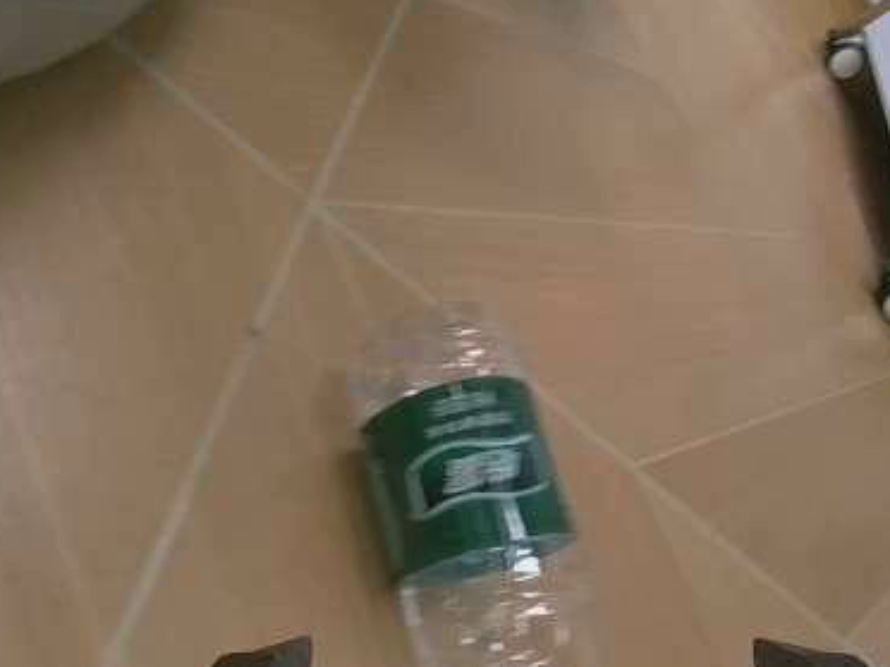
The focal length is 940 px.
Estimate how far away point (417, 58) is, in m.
0.479
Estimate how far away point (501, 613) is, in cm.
30.0
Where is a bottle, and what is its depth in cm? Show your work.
Pixel: (465, 519)
Edges: (385, 550), (566, 505)
Size in pixels = √((566 - 385)² + (550 - 505)²) = 187 px
True size ≈ 6.1 cm
Depth = focal length × true size / size in pixels = 940 × 6.1 / 187 = 30.7 cm
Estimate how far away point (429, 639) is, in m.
0.306
